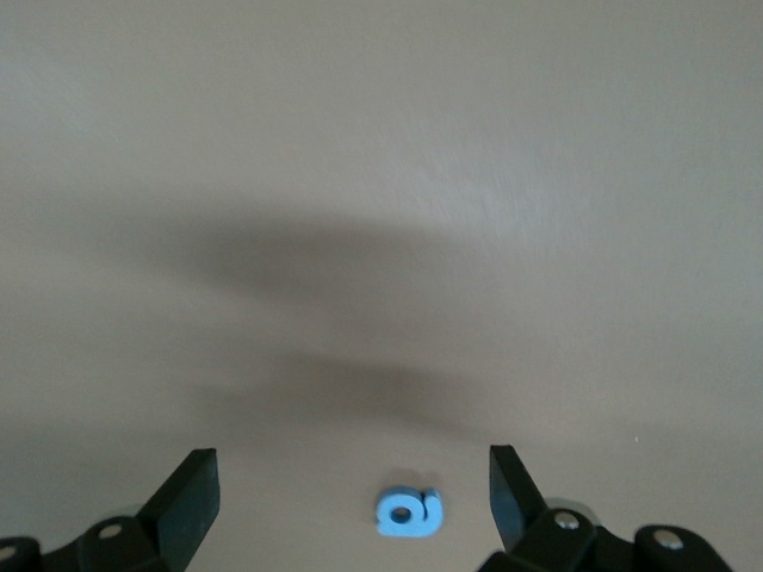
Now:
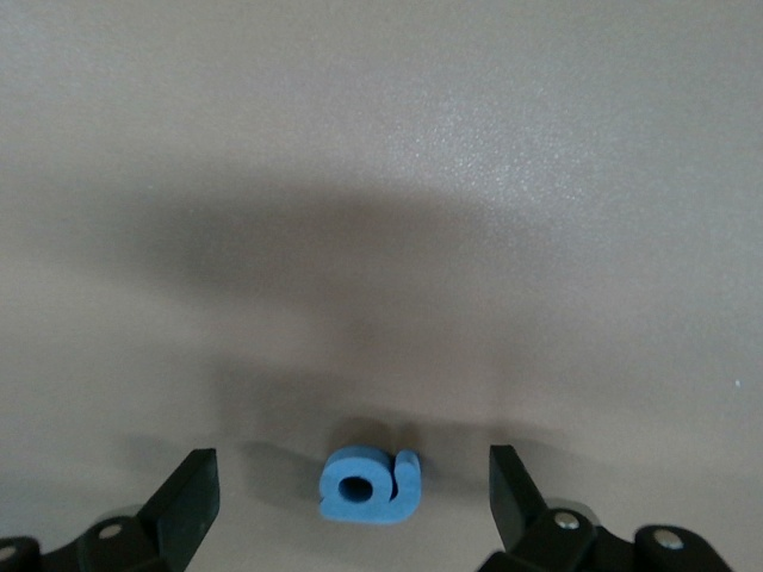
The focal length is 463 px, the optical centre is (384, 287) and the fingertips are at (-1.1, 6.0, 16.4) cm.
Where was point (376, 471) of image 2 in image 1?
[412, 502]
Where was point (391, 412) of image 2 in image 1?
[419, 466]
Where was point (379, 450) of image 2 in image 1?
[414, 490]
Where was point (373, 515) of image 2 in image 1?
[413, 530]
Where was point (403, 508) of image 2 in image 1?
[431, 525]
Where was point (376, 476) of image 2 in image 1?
[413, 505]
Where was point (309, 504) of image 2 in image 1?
[369, 526]
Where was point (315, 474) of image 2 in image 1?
[372, 506]
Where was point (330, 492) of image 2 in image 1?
[385, 518]
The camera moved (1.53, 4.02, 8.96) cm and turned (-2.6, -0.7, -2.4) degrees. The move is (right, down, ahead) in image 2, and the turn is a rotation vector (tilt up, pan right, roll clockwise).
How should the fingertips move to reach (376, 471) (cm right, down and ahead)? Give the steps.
Same point in image 1: (412, 502)
Lens distortion: small
Without the rotation = (412, 502) rotated by (2.6, 0.7, 2.4) degrees = (409, 478)
Disparity in x = 409 - 376 = 33 px
Pixels from centre = 409 - 384 = 25 px
Depth = (focal length * move right - pixels from centre * move ahead) / disparity = (463 * 1.53 - 25 * 8.96) / 33 = (708.39 - 224) / 33 = 484.39 / 33 = 14.7 cm
Right of the camera = (x - centre x) * depth / focal length = (376 - 384) * 14.7 / 463 = -0.3 cm
Down from the camera = (y - centre y) * depth / focal length = (471 - 287) * 14.7 / 463 = 5.8 cm
From the fingertips = (right, down, depth) - fingertips = (-0.3, 5.8, 14.7) - (-1.1, 6.0, 16.4) = (0.8, -0.2, -1.7) cm
Is that point where the fingertips would close? yes
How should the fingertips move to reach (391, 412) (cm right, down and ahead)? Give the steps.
Same point in image 1: (419, 466)
Lens distortion: small
Without the rotation = (419, 466) rotated by (2.6, 0.7, 2.4) degrees = (417, 444)
Disparity in y = 444 - 412 = 32 px
Pixels from centre = 444 - 287 = 157 px
Depth = (focal length * move down - pixels from centre * move ahead) / disparity = (463 * 4.02 - 157 * 8.96) / 32 = (1861.26 - 1406.72) / 32 = 454.54 / 32 = 14.2 cm
Right of the camera = (x - centre x) * depth / focal length = (391 - 384) * 14.2 / 463 = 0.2 cm
Down from the camera = (y - centre y) * depth / focal length = (412 - 287) * 14.2 / 463 = 3.8 cm
From the fingertips = (right, down, depth) - fingertips = (0.2, 3.8, 14.2) - (-1.1, 6.0, 16.4) = (1.3, -2.2, -2.2) cm
Is that point where the fingertips would close? no
